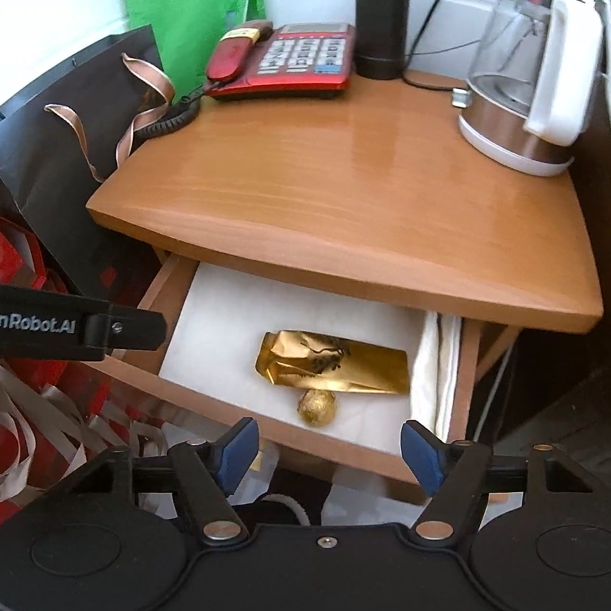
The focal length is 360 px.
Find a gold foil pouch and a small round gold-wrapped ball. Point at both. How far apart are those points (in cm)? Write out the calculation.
Gold foil pouch: pixel (291, 358), depth ≈ 33.9 cm
Small round gold-wrapped ball: pixel (317, 404), depth ≈ 32.5 cm
Difference in the image plane ≈ 4.8 cm
Depth difference = 33.9 - 32.5 = 1.4 cm
Straight-line distance = √(difference in the image plane² + depth difference²) = √(4.8² + 1.4²) = 5.0 cm
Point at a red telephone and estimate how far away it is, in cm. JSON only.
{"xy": [256, 60], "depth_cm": 34.4}
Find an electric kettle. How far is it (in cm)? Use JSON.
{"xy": [524, 103], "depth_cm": 25.0}
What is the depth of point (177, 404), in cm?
23.2
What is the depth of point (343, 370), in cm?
32.6
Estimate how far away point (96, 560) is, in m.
0.04
